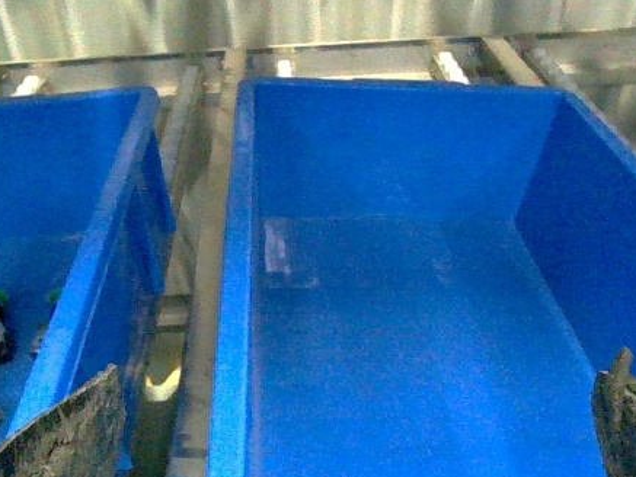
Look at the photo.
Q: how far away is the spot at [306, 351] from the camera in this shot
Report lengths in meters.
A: 0.536m
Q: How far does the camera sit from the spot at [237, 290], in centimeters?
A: 34.7cm
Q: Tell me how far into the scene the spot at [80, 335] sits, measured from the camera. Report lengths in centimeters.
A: 33.4cm
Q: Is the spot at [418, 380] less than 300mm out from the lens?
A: Nope
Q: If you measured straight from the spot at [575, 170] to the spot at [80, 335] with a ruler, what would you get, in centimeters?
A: 48.0cm
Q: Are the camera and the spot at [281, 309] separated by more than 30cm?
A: Yep
